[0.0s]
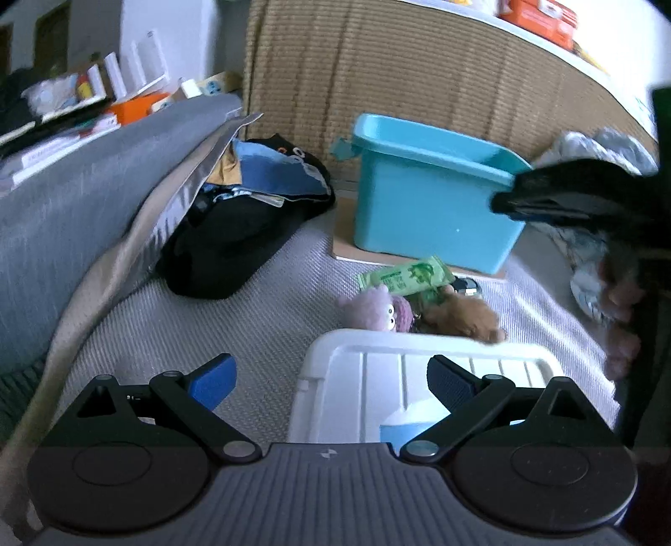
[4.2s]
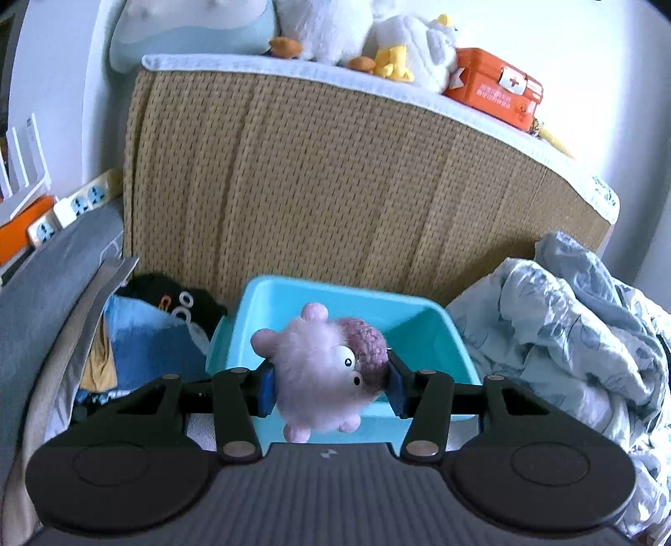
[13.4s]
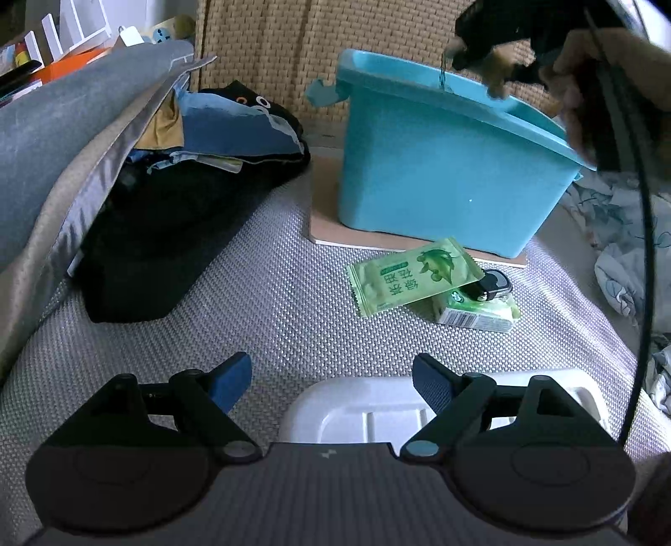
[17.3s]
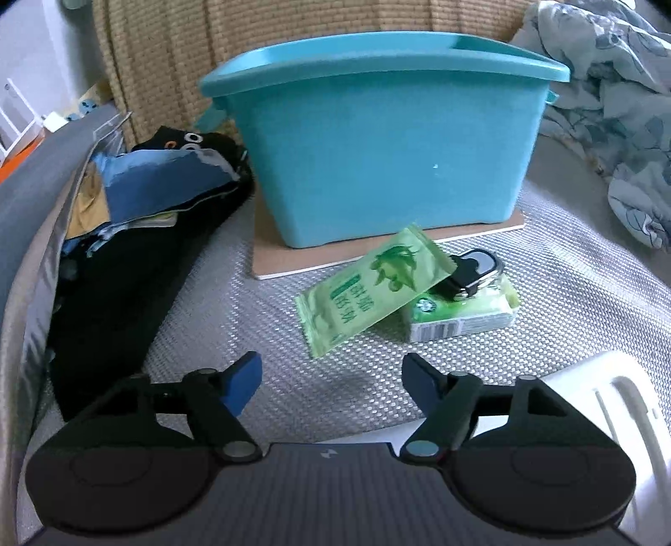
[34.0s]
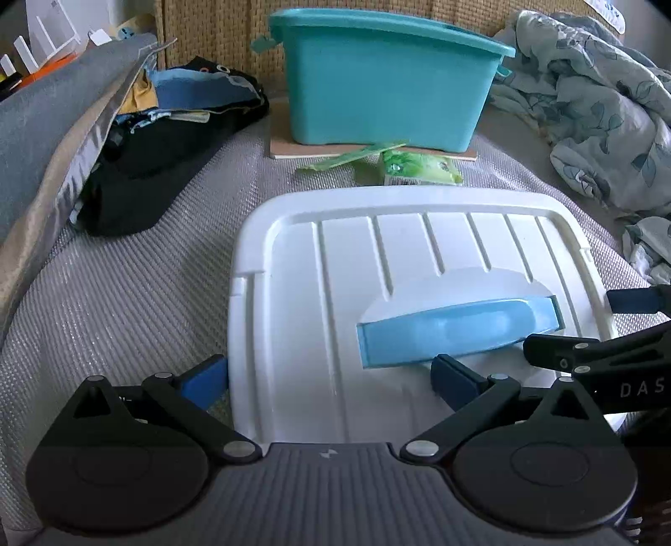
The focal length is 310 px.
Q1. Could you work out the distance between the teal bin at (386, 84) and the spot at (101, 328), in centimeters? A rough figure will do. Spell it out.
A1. thirty-three centimetres

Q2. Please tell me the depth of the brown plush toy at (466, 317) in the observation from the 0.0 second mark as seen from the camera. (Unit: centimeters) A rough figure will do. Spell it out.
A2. twenty-seven centimetres

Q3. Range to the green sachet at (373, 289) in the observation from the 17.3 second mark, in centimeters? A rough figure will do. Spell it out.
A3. twenty centimetres

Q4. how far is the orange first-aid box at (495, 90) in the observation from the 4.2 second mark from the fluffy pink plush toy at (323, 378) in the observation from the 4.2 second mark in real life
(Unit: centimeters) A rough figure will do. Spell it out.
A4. sixty centimetres

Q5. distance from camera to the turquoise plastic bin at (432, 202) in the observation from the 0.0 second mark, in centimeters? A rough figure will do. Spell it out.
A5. thirty-five centimetres

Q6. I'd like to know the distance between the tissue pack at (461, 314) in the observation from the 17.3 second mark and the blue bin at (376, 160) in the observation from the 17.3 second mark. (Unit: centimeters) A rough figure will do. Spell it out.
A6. eleven centimetres

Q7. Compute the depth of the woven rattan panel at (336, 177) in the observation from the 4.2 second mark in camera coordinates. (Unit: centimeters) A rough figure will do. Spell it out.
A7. forty-seven centimetres

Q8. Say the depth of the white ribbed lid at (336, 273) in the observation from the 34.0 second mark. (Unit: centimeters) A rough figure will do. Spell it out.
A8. sixteen centimetres

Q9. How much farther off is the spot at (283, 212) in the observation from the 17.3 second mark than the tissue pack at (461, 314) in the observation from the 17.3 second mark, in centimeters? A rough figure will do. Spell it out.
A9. six centimetres

